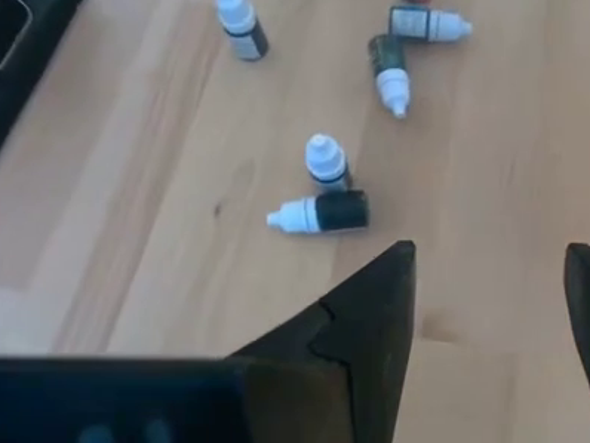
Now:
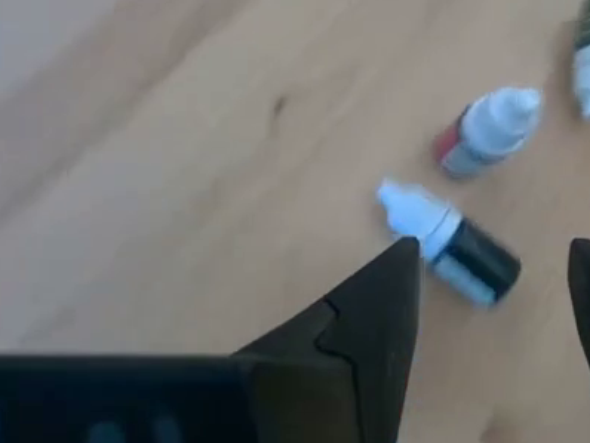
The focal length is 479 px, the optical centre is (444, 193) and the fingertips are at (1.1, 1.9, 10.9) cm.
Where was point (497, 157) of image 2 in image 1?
[333, 175]
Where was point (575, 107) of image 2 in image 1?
[391, 113]
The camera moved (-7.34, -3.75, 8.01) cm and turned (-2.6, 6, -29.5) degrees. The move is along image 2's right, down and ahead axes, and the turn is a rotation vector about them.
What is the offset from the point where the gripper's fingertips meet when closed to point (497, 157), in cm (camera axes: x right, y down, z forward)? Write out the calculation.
Same point in image 1: (333, 175)
Lens distortion: small
With the camera's turn undone = (333, 175) rotated by (2.6, -6, 29.5) degrees = (310, 86)
Shift in x = 310 − 497 = -187 px
Pixels from centre = 310 − 444 = -134 px
Depth = (focal length × move right − pixels from centre × move ahead) / shift = (479 × (-7.34) − (-134) × 8.01) / (-187) = (-3515.86 − (-1073.34)) / (-187) = -2442.52 / (-187) = 13.1 cm
Right of the camera = (x − centre x) × depth / focal length = (497 − 444) × 13.1 / 479 = 1.4 cm
Down from the camera = (y − centre y) × depth / focal length = (157 − 193) × 13.1 / 479 = -1.0 cm
From the fingertips = (right, down, depth) − fingertips = (1.4, -1.0, 13.1) − (1.1, 1.9, 10.9) = (0.3, -2.9, 2.2) cm
Is that point where the fingertips would close? no
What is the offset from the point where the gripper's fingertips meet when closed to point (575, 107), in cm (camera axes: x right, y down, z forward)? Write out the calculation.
Same point in image 1: (391, 113)
Lens distortion: small
With the camera's turn undone = (391, 113) rotated by (2.6, -6, 29.5) degrees = (394, 61)
Shift in x = 394 − 575 = -181 px
Pixels from centre = 394 − 444 = -50 px
Depth = (focal length × move right − pixels from centre × move ahead) / shift = (479 × (-7.34) − (-50) × 8.01) / (-181) = (-3515.86 − (-400.5)) / (-181) = -3115.36 / (-181) = 17.2 cm
Right of the camera = (x − centre x) × depth / focal length = (575 − 444) × 17.2 / 479 = 4.7 cm
Down from the camera = (y − centre y) × depth / focal length = (107 − 193) × 17.2 / 479 = -3.1 cm
From the fingertips = (right, down, depth) − fingertips = (4.7, -3.1, 17.2) − (1.1, 1.9, 10.9) = (3.6, -5.0, 6.3) cm
Is that point where the fingertips would close? no
